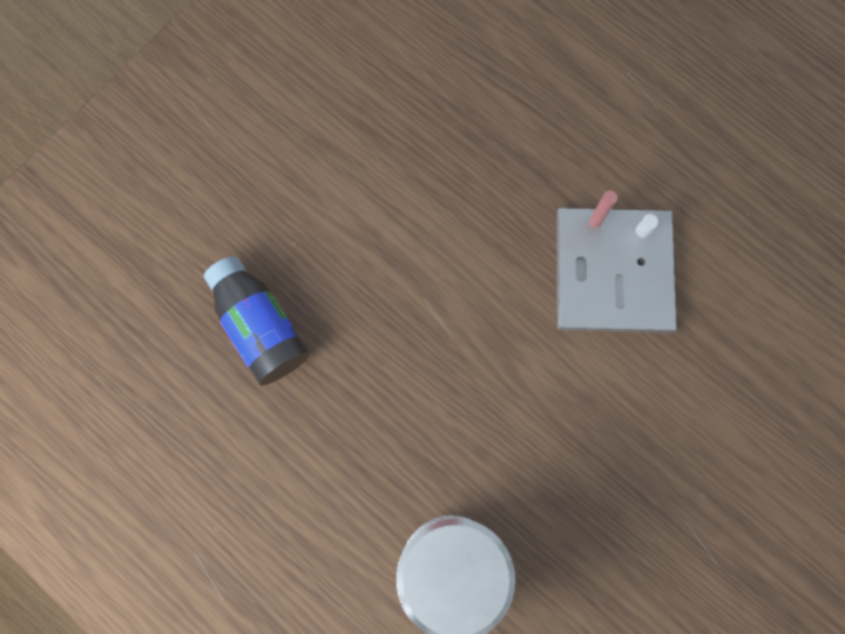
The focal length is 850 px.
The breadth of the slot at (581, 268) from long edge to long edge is 0.9 cm.
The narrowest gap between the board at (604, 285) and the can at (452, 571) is 16.2 cm.
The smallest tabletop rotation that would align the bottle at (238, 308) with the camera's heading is 32 degrees.
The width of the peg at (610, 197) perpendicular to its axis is 1.0 cm.
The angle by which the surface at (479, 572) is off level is 0 degrees.
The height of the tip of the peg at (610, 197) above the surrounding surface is 5.5 cm.
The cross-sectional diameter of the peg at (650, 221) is 1.2 cm.
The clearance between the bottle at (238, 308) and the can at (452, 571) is 15.3 cm.
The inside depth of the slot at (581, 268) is 0.8 cm.
